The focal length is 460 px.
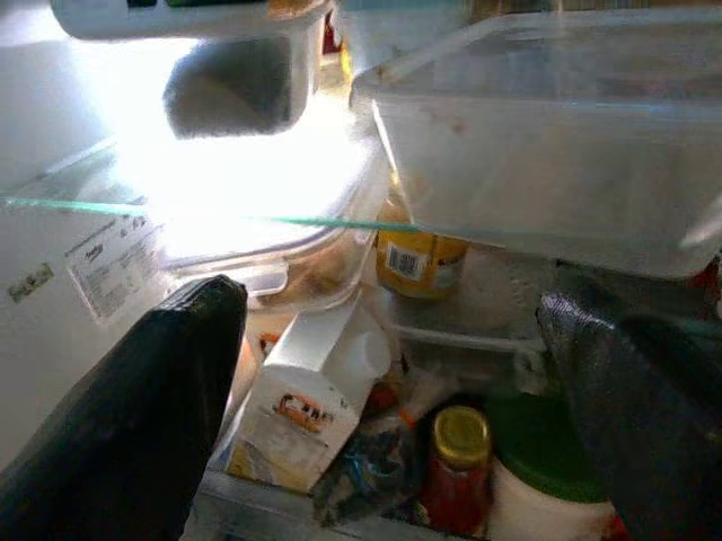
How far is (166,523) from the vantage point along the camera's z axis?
0.215 ft

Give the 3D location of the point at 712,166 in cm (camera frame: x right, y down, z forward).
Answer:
(8.0, -2.2, 10.2)

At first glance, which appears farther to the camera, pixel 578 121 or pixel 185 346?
pixel 578 121

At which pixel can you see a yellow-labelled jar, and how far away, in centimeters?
(416,262), 29.5 centimeters

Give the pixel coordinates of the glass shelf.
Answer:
(227, 212)

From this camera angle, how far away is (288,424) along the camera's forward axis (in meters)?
0.284

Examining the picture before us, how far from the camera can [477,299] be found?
1.000ft

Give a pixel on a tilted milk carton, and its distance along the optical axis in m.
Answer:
(302, 397), 0.263 m

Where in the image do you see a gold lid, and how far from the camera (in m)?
(457, 463), 0.268 m

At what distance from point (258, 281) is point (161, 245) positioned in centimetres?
6.4

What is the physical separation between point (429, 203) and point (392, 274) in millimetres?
164

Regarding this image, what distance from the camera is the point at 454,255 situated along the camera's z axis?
296mm

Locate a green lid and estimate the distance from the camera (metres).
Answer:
[547, 473], 0.269 metres

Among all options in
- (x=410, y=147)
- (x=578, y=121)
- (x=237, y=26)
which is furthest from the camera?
(x=237, y=26)

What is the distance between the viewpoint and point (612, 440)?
73 mm

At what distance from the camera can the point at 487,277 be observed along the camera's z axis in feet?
1.045

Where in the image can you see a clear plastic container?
[552, 136]

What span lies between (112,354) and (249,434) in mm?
271

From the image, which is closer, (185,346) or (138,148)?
(185,346)

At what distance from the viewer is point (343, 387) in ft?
0.829

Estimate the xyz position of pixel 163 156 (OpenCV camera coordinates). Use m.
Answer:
(-0.107, -0.058, 0.248)

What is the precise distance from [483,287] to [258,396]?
6.48 inches

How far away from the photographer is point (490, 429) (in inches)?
10.95
